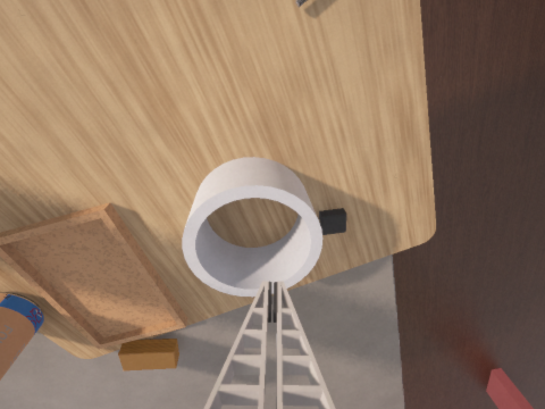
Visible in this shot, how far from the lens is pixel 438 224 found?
105.6cm

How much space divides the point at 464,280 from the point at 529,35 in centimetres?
98.7

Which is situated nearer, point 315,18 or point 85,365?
point 315,18

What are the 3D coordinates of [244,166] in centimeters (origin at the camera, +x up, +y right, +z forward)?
(2.6, -1.8, 18.0)

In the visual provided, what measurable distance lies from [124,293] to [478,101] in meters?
1.053

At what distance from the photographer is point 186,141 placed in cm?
18.7

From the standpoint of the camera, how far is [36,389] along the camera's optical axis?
12.29 inches

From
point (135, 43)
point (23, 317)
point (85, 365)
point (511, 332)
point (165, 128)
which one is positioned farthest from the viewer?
point (511, 332)

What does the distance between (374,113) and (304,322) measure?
0.226 m

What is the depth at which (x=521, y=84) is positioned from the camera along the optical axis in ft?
2.656

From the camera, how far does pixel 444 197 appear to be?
39.07 inches

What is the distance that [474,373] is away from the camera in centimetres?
169.9

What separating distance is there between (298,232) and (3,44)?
0.211m

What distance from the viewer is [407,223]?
0.238 meters

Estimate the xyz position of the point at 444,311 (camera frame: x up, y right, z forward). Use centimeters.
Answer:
(-55.2, 88.6, 134.5)

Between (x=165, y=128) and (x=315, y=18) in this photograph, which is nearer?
(x=315, y=18)

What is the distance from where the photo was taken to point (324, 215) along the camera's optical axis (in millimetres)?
216
